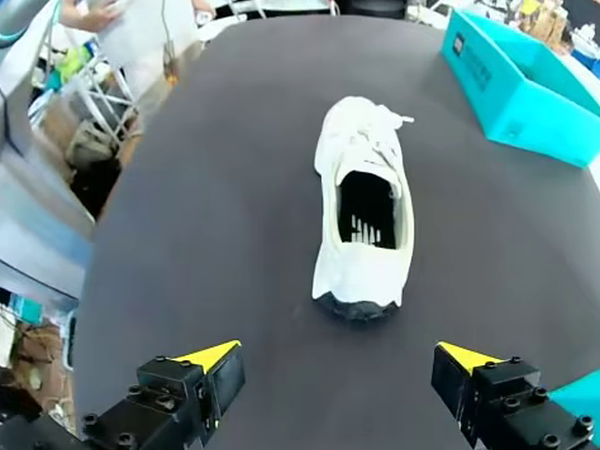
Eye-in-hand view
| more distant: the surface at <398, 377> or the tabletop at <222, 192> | tabletop at <222, 192> |
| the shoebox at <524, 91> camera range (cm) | 25.0 |
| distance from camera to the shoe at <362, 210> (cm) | 27.0 |
